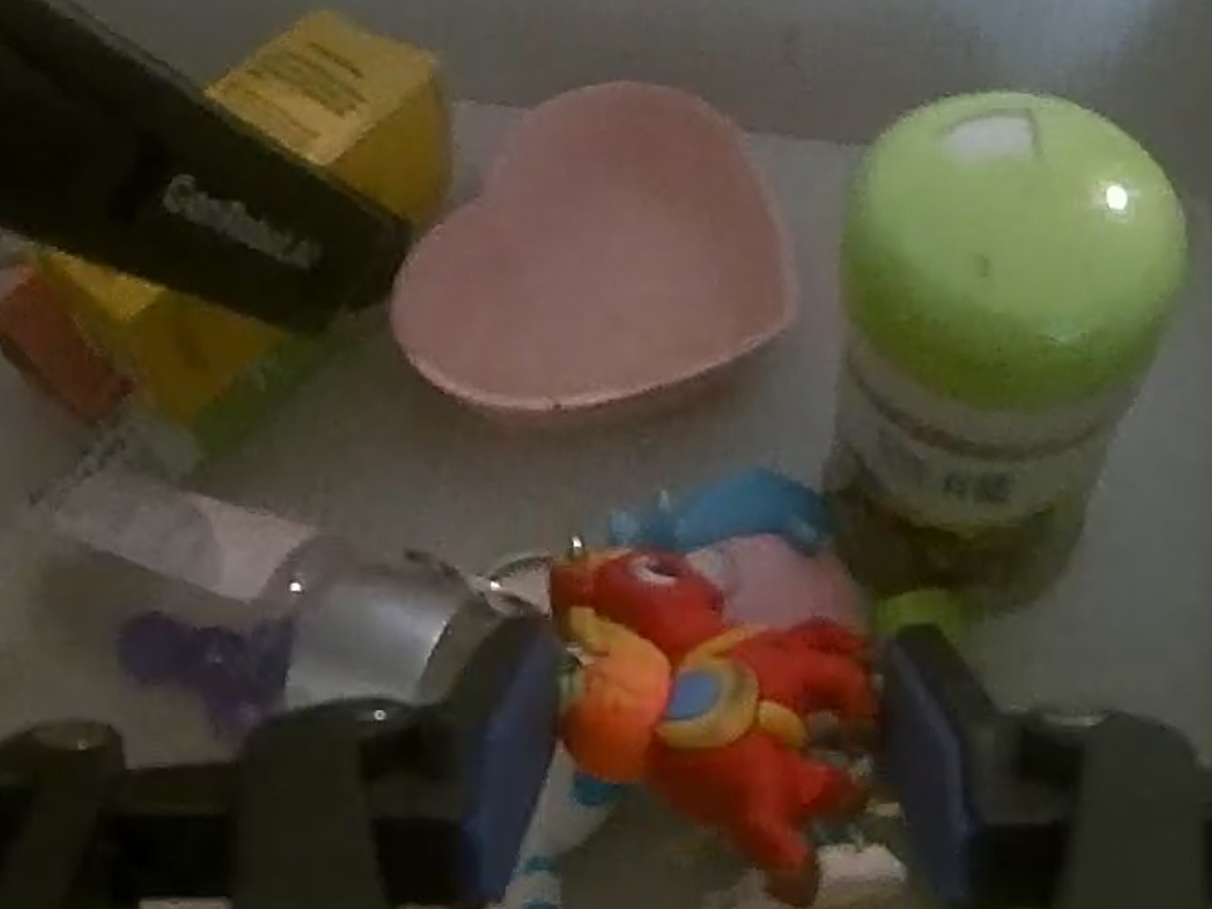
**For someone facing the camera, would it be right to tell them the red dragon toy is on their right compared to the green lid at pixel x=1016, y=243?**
yes

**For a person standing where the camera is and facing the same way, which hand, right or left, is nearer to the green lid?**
right

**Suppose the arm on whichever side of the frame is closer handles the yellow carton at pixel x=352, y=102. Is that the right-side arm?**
no

